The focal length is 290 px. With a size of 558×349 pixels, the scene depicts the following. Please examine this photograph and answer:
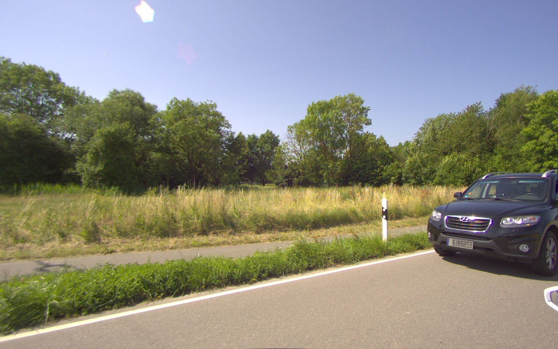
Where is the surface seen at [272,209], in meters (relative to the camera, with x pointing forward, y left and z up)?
(10.35, 0.32, -1.14)

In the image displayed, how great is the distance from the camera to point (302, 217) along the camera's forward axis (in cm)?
1074

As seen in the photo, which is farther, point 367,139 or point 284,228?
point 367,139

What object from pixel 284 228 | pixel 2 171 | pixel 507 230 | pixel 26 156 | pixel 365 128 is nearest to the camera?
pixel 507 230

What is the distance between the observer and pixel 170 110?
37430mm

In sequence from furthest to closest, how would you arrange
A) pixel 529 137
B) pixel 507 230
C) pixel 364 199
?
pixel 529 137, pixel 364 199, pixel 507 230

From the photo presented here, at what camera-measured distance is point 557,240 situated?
16.7 ft

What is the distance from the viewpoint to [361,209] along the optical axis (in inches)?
479

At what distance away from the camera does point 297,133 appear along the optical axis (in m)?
45.6

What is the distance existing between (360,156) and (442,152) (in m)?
13.0

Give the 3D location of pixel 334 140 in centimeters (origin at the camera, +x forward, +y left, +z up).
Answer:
(4712, -883, 580)

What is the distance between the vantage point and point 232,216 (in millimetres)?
9865

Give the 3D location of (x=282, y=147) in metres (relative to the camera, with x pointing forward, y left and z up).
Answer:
(46.26, -0.19, 4.59)

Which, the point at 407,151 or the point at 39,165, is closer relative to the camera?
the point at 39,165

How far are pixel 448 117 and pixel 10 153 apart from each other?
2569 inches

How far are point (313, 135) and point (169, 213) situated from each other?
42.1 metres

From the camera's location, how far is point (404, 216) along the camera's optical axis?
12728mm

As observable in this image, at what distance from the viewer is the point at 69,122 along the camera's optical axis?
3354 cm

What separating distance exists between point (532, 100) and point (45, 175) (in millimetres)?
59634

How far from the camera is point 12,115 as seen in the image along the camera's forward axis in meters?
31.1

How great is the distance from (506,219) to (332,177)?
46.7 metres

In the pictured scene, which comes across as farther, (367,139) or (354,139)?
(354,139)

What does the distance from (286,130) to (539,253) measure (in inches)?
1792
